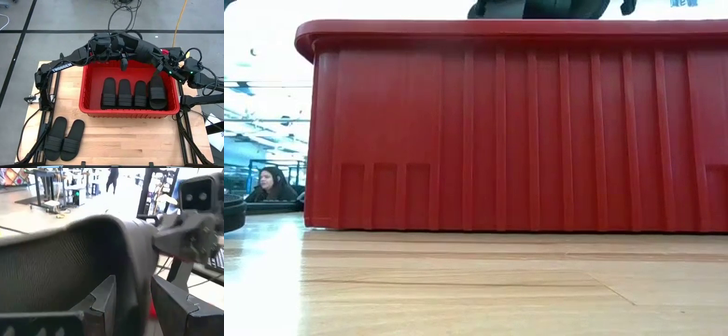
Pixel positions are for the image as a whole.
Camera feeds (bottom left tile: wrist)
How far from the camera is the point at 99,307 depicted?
0.06 metres

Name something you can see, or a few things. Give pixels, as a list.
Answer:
- held slide [49, 261]

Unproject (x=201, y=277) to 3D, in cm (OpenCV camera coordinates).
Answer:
(50.7, 14.4, 82.0)

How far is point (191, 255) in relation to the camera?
181mm

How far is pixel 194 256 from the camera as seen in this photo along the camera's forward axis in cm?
18.1

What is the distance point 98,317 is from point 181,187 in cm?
23.4

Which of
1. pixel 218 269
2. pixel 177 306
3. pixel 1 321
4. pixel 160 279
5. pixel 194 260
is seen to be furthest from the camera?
pixel 218 269

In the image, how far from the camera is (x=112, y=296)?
0.260ft

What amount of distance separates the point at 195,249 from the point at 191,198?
0.09 meters

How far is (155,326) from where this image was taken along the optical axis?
416 millimetres

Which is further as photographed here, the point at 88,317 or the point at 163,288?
the point at 163,288

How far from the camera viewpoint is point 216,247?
0.19m

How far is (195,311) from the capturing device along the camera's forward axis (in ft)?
0.18

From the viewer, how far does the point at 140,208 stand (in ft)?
3.33

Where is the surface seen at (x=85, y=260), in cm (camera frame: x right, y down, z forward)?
(-2.0, 0.6, 11.8)

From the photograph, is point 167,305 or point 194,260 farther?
point 194,260

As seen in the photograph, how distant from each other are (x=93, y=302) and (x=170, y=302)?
1.46 inches

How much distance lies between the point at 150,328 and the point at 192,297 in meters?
0.40
